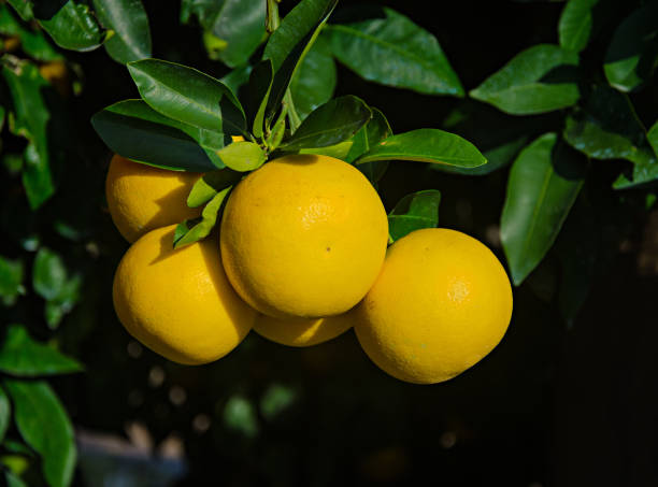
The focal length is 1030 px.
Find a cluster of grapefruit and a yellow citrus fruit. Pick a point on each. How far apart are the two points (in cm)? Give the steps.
Cluster of grapefruit: at (302, 271), depth: about 59.3 cm
Yellow citrus fruit: at (303, 237), depth: about 59.0 cm
Offset across the image: about 2.0 cm
Depth offset = 59.3 - 59.0 = 0.3 cm
Total distance = sqrt(offset across the image^2 + depth offset^2) = sqrt(2.0^2 + 0.3^2) = 2.0 cm
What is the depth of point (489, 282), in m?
0.645
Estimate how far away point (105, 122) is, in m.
0.654
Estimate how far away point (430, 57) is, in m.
0.826
